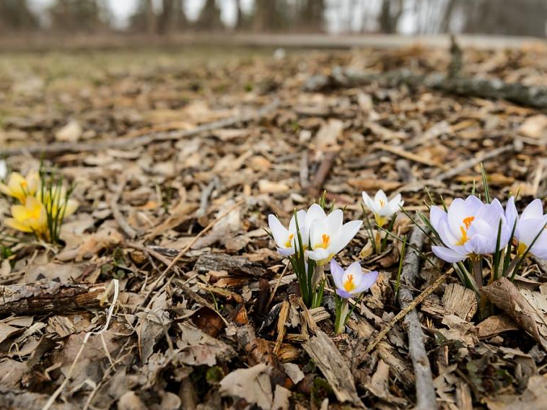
The longest measurement of the dead stick at (139, 139) is around 36.6 centimetres.
Measured from the camera, the closer of the pale purple flower cluster at (499, 227) and the yellow flower cluster at (25, 190) is the pale purple flower cluster.
